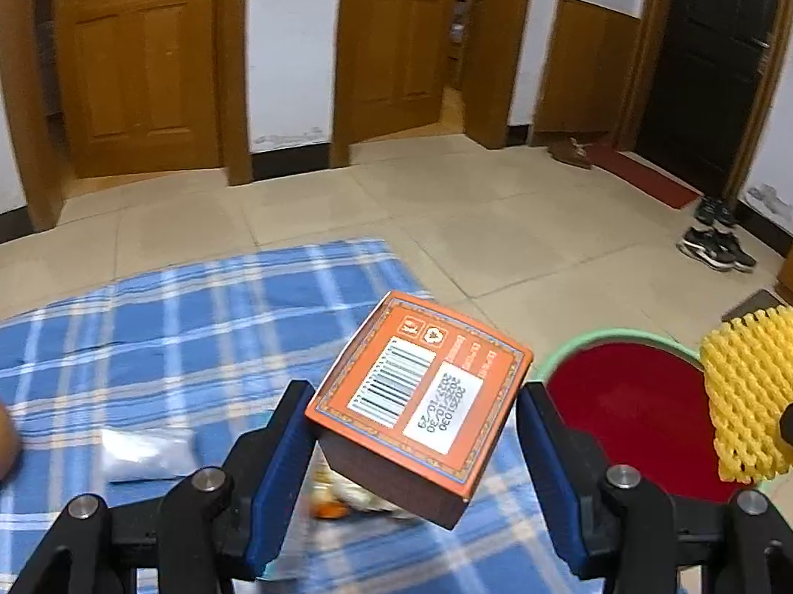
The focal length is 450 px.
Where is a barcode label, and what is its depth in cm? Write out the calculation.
Position in the image: (392, 380)
Opposite edges: (371, 368), (413, 394)
Size in the image = √((413 - 371)² + (394 - 368)²) = 49 px
Real size ≈ 1.2 cm
Distance from the camera = focal length × real size / size in the image = 450 × 1.2 / 49 = 11.0 cm
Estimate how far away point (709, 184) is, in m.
2.268
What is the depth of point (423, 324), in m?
0.119
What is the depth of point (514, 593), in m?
0.212
